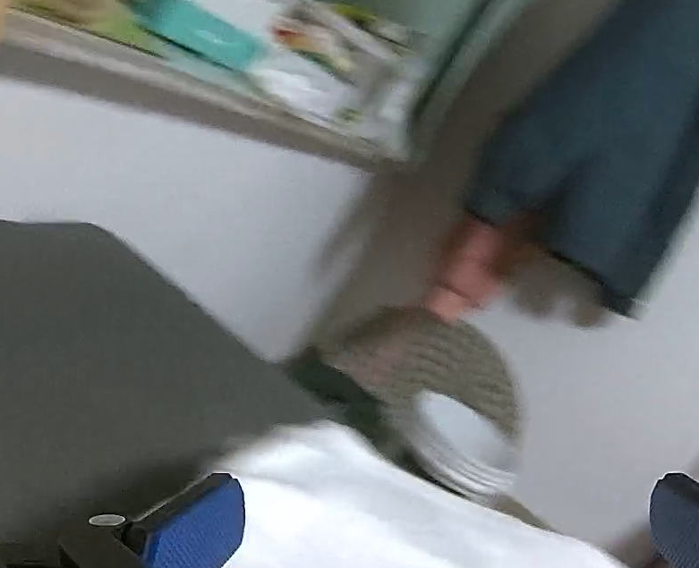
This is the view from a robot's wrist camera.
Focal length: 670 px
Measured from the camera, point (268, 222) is 963 millimetres away.
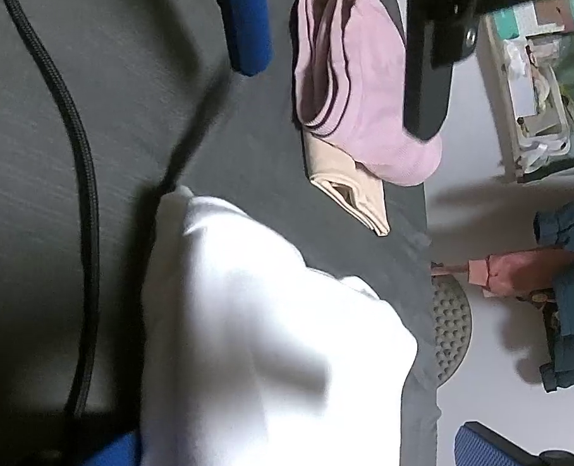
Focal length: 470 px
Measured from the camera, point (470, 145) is 1136 millimetres away.
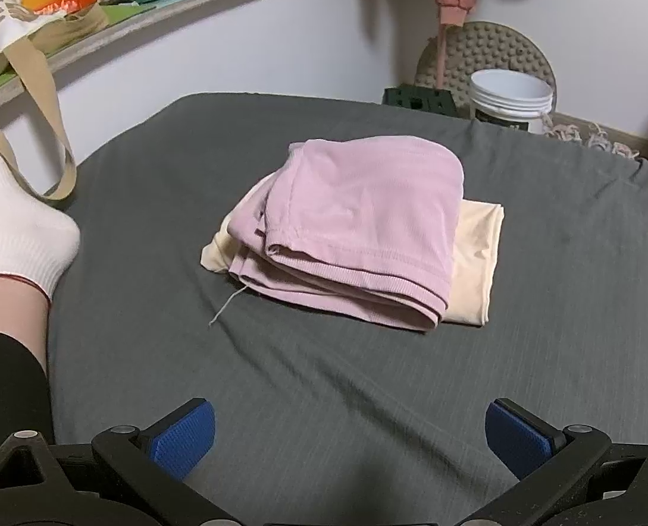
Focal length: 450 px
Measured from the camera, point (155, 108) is 684 millimetres away.
